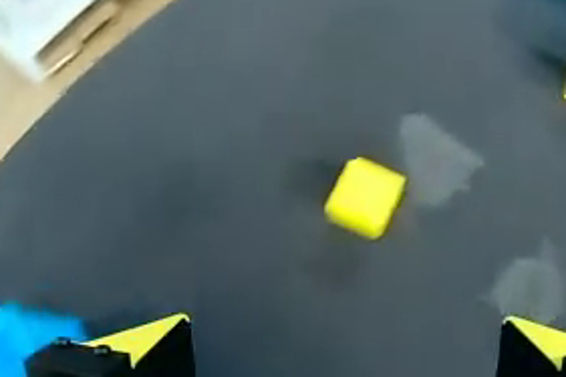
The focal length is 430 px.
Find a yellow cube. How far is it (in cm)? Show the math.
Pixel: (361, 200)
Opposite edges: (349, 228), (381, 165)
Size in pixels = sqrt((381 - 349)^2 + (228 - 165)^2) = 71 px
Physical size: about 3.8 cm
Depth = focal length * physical size / size in pixels = 430 * 3.8 / 71 = 23.0 cm
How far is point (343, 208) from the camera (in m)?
0.22
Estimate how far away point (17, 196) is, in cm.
27.1
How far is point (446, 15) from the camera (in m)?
0.30
